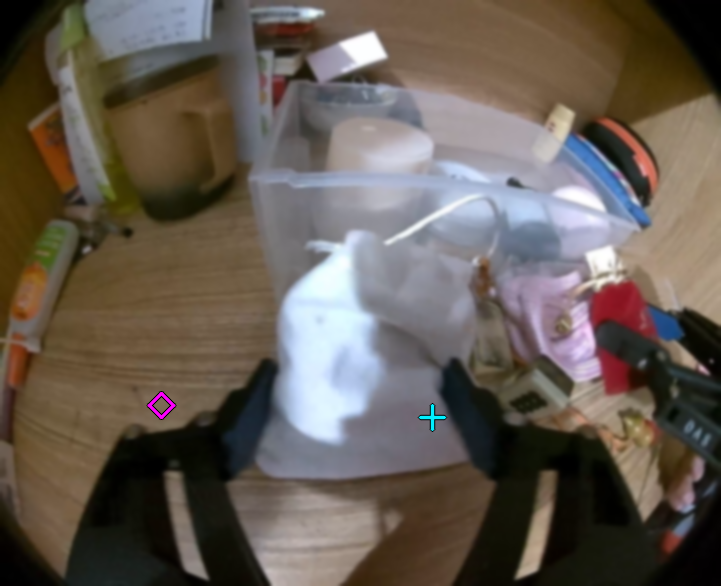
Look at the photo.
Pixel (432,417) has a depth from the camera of 3.8 inches.
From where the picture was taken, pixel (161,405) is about 4.0 inches away.
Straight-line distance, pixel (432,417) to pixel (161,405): 5.0 inches.
